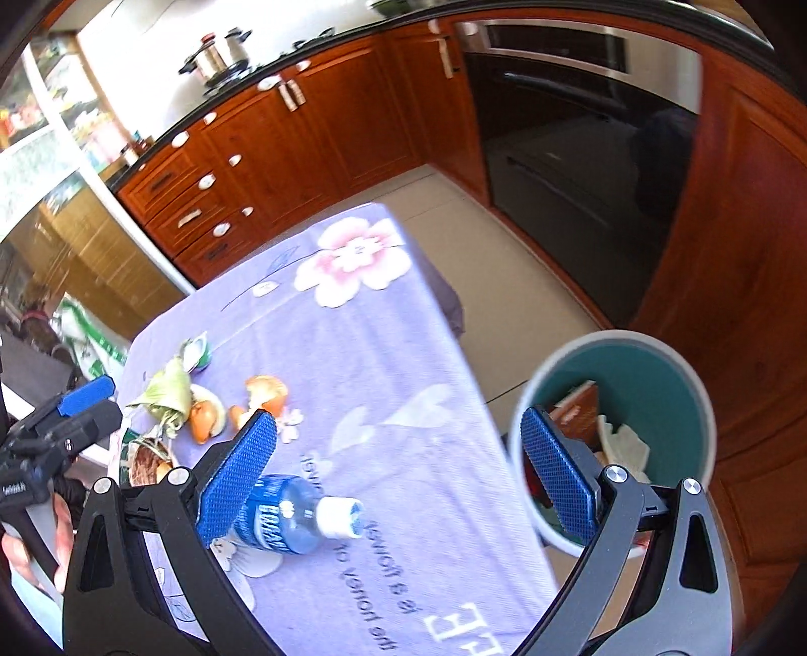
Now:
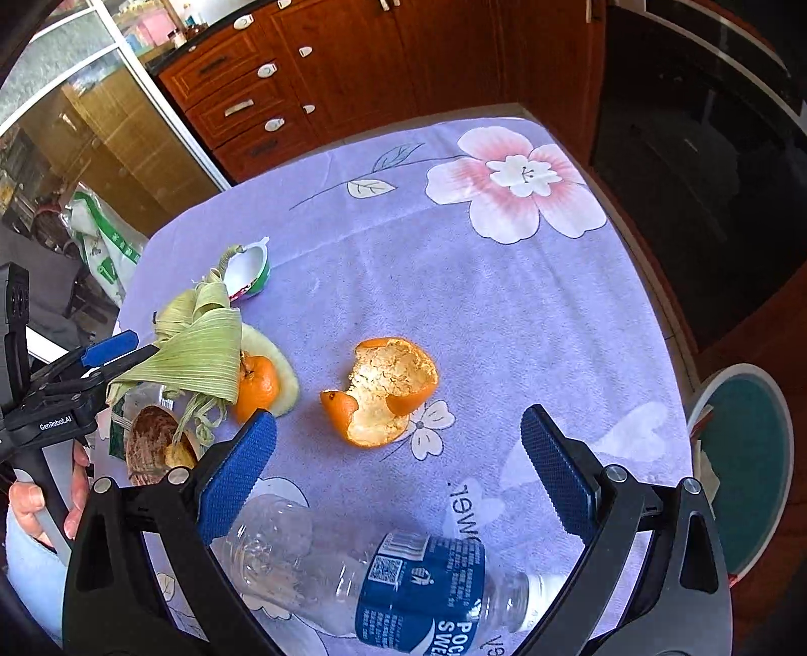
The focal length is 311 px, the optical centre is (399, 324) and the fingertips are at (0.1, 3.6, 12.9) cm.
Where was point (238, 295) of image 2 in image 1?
[191, 369]
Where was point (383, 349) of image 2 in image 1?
[257, 382]
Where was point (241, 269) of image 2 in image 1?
[193, 354]
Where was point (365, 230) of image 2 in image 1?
[261, 317]
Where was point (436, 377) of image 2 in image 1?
[285, 394]
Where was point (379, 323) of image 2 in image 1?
[265, 372]
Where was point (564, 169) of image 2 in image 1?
[386, 238]
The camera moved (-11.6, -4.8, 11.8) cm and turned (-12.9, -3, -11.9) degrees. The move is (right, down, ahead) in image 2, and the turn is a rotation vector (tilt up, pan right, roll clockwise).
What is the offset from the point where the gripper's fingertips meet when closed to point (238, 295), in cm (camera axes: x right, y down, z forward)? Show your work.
Match in image 1: (191, 369)
Lens distortion: too large to triangulate
Depth by eye ≈ 21.9 cm
Right of the camera ≈ -12.6 cm
Down from the camera ≈ -2.3 cm
From the fingertips = (right, down, depth) − fingertips = (-12.6, -2.3, 21.9) − (0.1, 3.6, 12.9) = (-12.7, -5.9, 9.0) cm
Would the fingertips close on that exact spot? no
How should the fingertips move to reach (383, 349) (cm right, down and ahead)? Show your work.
Match in image 1: (257, 382)
Lens distortion: too large to triangulate
Depth by eye ≈ 16.5 cm
Right of the camera = (x − centre x) × depth / focal length = (383 − 399) × 16.5 / 311 = -0.8 cm
Down from the camera = (y − centre y) × depth / focal length = (349 − 324) × 16.5 / 311 = 1.3 cm
From the fingertips = (right, down, depth) − fingertips = (-0.8, 1.3, 16.5) − (0.1, 3.6, 12.9) = (-0.9, -2.3, 3.6) cm
Would the fingertips close on that exact spot? no
